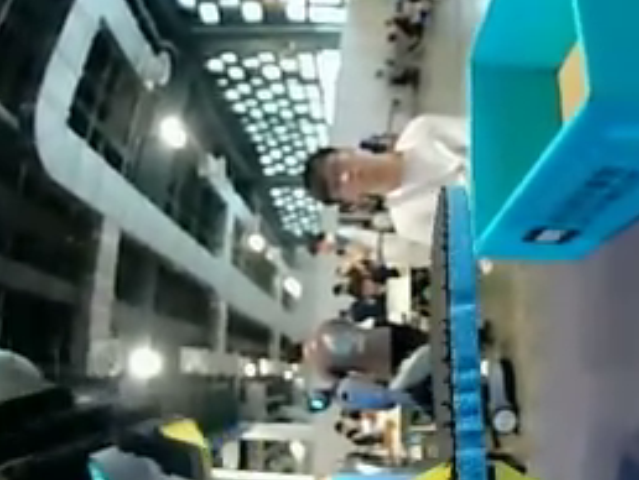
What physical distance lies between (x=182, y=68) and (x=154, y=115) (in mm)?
934

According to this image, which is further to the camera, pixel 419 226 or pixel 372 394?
pixel 372 394

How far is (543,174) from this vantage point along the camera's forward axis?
0.377 metres

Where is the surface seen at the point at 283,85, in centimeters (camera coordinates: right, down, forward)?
(-62.1, -228.9, 761.5)

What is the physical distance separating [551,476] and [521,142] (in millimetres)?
484

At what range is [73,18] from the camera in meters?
5.277

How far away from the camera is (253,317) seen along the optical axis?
7.987 metres

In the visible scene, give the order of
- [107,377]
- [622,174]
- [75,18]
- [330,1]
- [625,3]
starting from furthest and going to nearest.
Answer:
1. [330,1]
2. [107,377]
3. [75,18]
4. [622,174]
5. [625,3]

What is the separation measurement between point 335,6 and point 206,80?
2.260m

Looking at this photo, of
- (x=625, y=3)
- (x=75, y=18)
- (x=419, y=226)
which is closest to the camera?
(x=625, y=3)

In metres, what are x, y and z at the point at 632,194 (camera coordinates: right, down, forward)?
(0.263, -0.043, 0.385)

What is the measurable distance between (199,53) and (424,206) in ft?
21.904

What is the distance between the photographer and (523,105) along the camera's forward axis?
2.221ft

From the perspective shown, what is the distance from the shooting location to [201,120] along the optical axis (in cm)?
802.5

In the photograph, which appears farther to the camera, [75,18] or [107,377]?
[107,377]

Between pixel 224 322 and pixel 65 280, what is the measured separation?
2.843 meters

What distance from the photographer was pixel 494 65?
698mm

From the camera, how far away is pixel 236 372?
7.779 meters

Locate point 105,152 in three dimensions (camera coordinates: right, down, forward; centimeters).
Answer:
(-280.6, -111.4, 625.4)

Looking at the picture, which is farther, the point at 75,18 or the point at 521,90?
the point at 75,18

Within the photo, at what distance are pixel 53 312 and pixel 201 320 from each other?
2893mm

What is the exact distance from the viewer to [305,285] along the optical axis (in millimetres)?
7972

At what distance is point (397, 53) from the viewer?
6.995m
